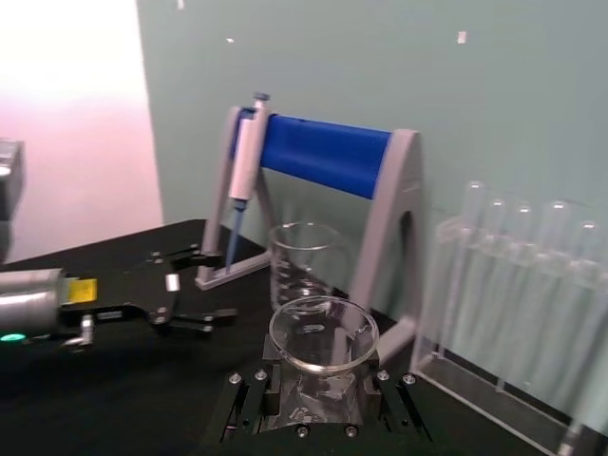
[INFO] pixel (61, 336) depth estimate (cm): 33.1
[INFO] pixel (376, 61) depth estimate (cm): 45.4
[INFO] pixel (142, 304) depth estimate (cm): 33.4
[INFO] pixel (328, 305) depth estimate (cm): 16.6
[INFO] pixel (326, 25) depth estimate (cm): 49.6
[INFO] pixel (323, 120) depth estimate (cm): 54.3
